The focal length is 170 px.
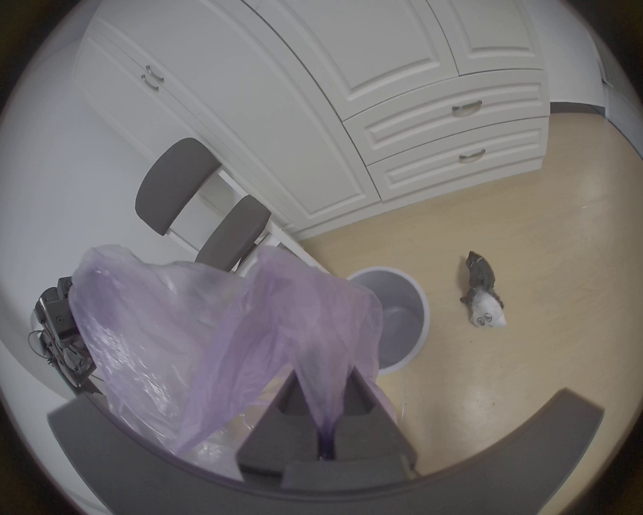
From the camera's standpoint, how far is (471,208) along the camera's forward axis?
53.5cm

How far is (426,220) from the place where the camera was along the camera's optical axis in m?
0.634

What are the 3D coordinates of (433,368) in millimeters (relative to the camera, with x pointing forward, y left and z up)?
(381, -311, -305)

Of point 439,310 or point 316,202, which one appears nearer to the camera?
point 439,310

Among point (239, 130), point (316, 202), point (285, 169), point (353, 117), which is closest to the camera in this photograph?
point (353, 117)

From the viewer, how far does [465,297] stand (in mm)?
415

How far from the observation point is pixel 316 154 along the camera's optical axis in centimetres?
57.1

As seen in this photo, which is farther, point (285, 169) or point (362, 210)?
point (362, 210)

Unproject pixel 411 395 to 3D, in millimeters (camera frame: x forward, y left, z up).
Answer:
(373, -249, -381)

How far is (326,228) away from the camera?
92.1 cm

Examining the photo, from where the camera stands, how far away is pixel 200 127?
0.472m

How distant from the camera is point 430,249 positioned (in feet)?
1.857

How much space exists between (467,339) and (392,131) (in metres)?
0.661

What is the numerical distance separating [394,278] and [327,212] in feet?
1.735

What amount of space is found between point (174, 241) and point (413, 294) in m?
1.151

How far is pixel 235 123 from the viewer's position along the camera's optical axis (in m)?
0.473

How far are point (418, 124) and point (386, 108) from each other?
115 mm

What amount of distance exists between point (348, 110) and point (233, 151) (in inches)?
17.59

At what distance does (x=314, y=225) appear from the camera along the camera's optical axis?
90.5cm

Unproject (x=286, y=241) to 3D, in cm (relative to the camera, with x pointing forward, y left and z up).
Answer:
(48.0, 9.8, 4.6)

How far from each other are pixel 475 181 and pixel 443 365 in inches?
27.73

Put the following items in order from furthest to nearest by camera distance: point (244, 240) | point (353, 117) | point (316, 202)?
point (316, 202)
point (353, 117)
point (244, 240)
